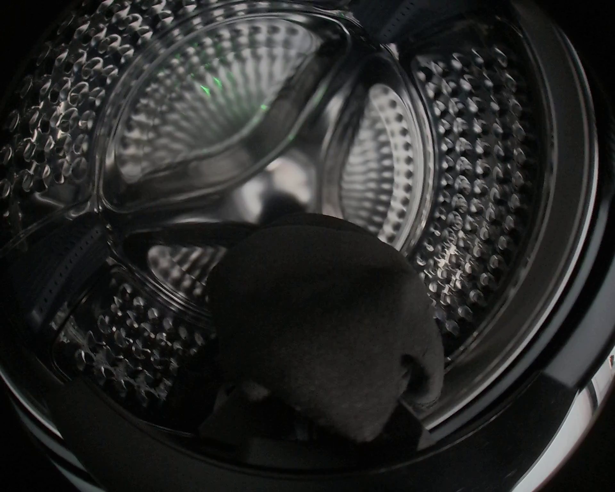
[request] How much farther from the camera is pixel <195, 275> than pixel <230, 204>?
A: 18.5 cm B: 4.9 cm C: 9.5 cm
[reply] B: 4.9 cm
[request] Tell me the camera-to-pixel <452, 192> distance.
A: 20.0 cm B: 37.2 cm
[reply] A: 20.0 cm
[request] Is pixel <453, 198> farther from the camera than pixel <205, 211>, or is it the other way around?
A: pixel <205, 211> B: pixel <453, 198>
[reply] B: pixel <453, 198>
